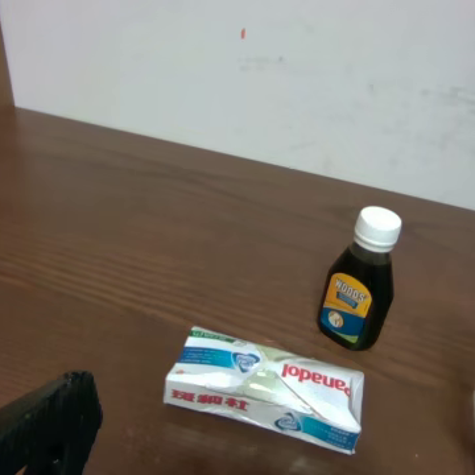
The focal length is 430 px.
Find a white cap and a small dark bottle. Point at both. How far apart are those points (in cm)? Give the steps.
White cap: at (375, 231), depth: about 29.0 cm
Small dark bottle: at (358, 297), depth: about 31.5 cm
Difference across the image: about 4.9 cm
Depth difference = 31.5 - 29.0 = 2.5 cm
Straight-line distance = sqrt(difference across the image^2 + depth difference^2) = sqrt(4.9^2 + 2.5^2) = 5.5 cm
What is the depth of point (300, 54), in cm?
54.7
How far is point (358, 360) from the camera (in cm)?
33.4
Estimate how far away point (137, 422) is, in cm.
26.2
